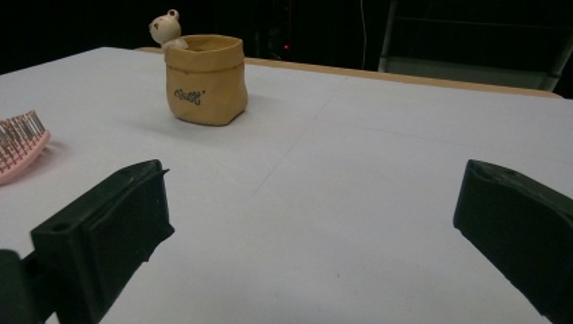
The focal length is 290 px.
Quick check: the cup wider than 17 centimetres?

no

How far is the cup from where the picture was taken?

The image puts the cup at a depth of 27.8 centimetres.

